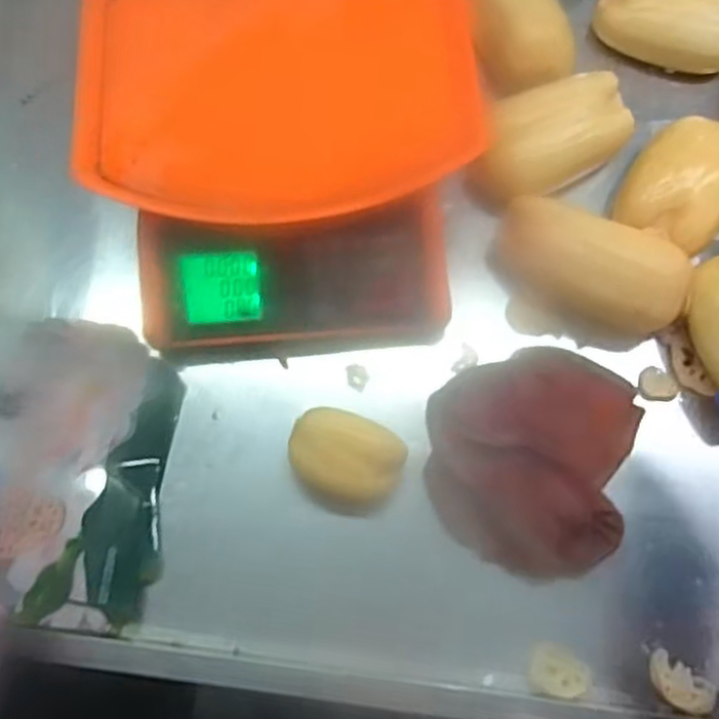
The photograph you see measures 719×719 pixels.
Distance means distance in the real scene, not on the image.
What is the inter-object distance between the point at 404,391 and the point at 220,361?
0.482ft

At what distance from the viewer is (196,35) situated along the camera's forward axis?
53.2cm

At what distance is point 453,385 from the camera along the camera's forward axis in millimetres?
577

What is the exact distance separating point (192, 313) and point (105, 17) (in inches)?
9.07

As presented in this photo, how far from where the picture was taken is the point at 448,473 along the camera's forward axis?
1.815ft

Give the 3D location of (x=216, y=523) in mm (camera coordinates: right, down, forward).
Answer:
(-105, 119, 566)

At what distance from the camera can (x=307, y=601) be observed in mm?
562

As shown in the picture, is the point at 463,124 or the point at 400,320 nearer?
the point at 463,124

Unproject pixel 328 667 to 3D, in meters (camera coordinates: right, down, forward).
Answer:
(-0.022, 0.217, 0.556)

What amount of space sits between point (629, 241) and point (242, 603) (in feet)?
1.266

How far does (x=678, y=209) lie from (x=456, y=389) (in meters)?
0.222

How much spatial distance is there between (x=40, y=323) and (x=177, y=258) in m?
0.137

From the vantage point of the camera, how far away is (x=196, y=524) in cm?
56.5

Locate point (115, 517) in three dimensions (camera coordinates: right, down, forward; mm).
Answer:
(-177, 113, 555)

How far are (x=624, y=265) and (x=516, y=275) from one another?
0.258 feet

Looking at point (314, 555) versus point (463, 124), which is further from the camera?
point (314, 555)

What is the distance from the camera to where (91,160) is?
515 mm

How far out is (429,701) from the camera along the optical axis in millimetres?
560

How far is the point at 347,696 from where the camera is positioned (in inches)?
21.78

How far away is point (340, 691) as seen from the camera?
553mm
